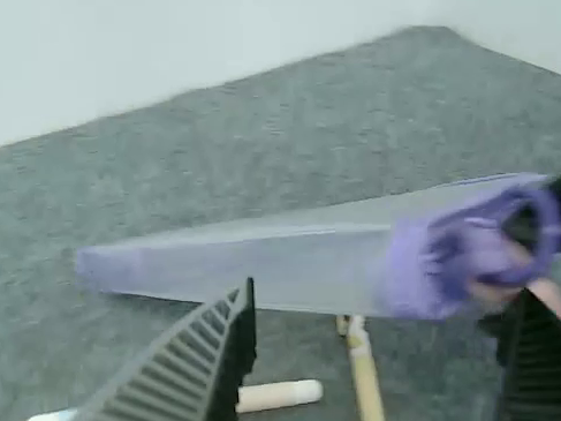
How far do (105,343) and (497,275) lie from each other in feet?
0.779

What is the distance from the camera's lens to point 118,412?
86 millimetres

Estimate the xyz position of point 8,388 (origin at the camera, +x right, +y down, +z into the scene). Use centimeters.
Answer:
(-14.0, 9.1, 27.3)

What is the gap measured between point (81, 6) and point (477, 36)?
51.1 centimetres

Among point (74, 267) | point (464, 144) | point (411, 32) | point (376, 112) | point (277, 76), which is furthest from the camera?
point (411, 32)

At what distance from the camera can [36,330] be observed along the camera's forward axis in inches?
11.90

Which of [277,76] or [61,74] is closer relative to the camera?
[61,74]

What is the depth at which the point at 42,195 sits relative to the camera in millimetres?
403

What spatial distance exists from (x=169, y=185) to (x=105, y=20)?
0.546 ft

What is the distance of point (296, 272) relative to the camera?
175 millimetres

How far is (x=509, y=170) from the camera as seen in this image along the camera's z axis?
0.453m

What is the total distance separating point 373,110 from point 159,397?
1.581 feet

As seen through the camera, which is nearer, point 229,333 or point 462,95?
point 229,333

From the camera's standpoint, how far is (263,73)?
0.599m

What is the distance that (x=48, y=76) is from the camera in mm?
457

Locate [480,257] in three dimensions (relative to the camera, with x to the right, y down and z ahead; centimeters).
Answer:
(4.9, 1.1, 12.5)

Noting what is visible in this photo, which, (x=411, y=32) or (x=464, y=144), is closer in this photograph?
(x=464, y=144)

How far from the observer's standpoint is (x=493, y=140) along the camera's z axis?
495 mm

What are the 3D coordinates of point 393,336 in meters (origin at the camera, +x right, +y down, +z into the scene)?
(0.067, 0.074, 0.306)

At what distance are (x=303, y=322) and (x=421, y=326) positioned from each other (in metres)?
0.071

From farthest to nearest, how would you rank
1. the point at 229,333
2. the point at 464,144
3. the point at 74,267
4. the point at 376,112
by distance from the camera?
the point at 376,112
the point at 464,144
the point at 74,267
the point at 229,333

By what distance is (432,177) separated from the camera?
0.441 meters

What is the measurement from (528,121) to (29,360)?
0.487 meters
